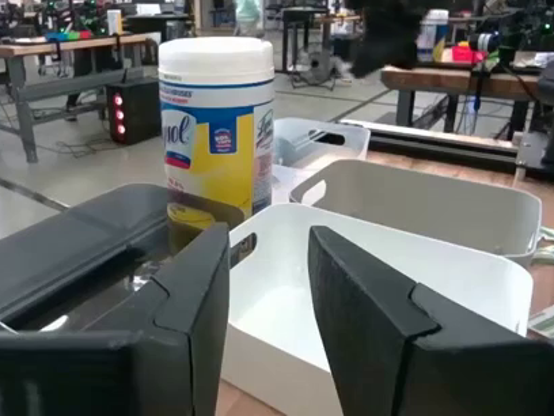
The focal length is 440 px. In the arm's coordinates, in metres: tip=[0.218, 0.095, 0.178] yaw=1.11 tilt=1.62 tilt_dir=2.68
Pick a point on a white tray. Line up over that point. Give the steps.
White tray: at (276, 366)
Where the gripper would land: below the image
Gap right in the image: about 0.015 m
Gap up in the image: about 0.119 m
Image right, in the arm's axes = (cos(yaw), sin(yaw)) = (cos(1.11), sin(1.11)) = (0.445, 0.896)
Image up, in the arm's axes = (-sin(yaw), cos(yaw)) = (-0.896, 0.445)
Move = gap right * image right + gap up * image up = 0.015 * (0.445, 0.896) + 0.119 * (-0.896, 0.445) = (-0.100, 0.066) m
New position = tip + move = (0.218, 0.095) + (-0.100, 0.066) = (0.118, 0.161) m
Distance to move = sqrt((-0.100)^2 + 0.066^2) = 0.120 m
Lined up before the move (within 0.02 m)? 0.120 >= 0.02, so no
